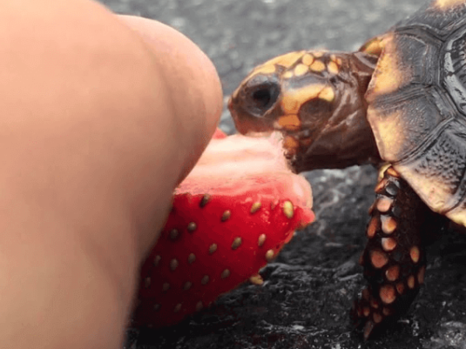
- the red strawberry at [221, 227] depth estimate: 5 inches
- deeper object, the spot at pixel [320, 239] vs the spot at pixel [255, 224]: The spot at pixel [320, 239]
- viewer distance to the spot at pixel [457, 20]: 6 inches
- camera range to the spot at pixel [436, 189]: 6 inches
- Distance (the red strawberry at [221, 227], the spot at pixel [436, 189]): 1 inch
